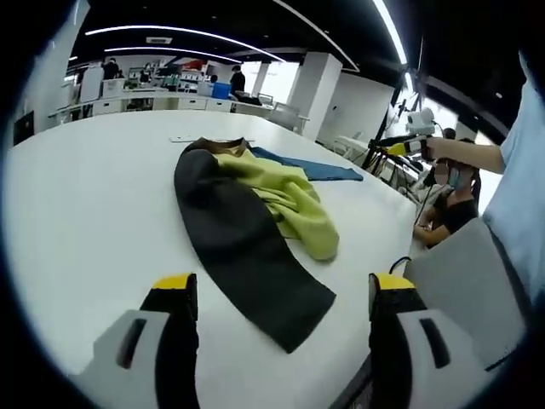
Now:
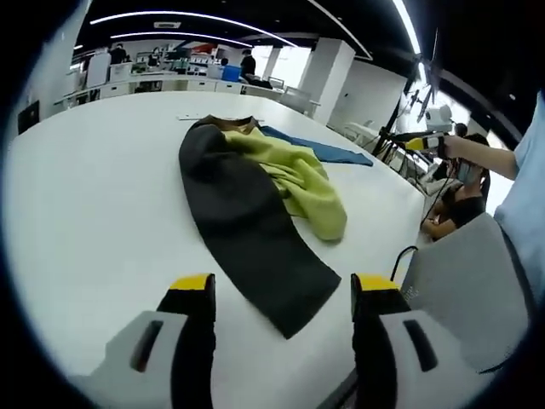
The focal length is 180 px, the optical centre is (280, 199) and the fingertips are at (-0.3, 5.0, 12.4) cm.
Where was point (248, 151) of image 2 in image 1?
[241, 175]
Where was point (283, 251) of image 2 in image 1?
[278, 274]
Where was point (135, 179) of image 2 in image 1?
[132, 203]
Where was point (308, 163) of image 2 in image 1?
[299, 185]
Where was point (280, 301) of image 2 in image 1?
[279, 321]
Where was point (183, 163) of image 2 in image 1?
[178, 188]
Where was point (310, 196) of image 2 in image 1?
[302, 219]
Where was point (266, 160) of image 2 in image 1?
[258, 185]
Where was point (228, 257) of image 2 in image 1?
[228, 281]
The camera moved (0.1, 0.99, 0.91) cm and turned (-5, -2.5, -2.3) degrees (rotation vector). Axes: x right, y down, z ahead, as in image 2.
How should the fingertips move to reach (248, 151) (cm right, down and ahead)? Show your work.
In image 1: (241, 175)
Lens distortion: small
Corrected for the turn = (241, 175) rotated by (5, 2.5, 2.3) degrees = (250, 158)
Parallax in y = 158 - 151 = 7 px, too small to triangulate
Depth ≈ 27.6 cm
Right of the camera ≈ -5.2 cm
Down from the camera ≈ -7.7 cm
From the fingertips = (right, down, depth) - fingertips = (-5.2, -7.7, 27.6) - (-0.3, 5.0, 12.4) = (-4.9, -12.7, 15.2) cm
Between the fingers? no
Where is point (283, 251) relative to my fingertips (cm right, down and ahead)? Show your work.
In image 1: (278, 274)
Lens distortion: small
Corrected for the turn = (278, 274) rotated by (5, 2.5, 2.3) degrees = (283, 256)
Parallax in y = 256 - 251 = 5 px, too small to triangulate
Depth ≈ 17.7 cm
Right of the camera ≈ 0.2 cm
Down from the camera ≈ 5.3 cm
From the fingertips = (right, down, depth) - fingertips = (0.2, 5.3, 17.7) - (-0.3, 5.0, 12.4) = (0.5, 0.3, 5.3) cm
Between the fingers? no
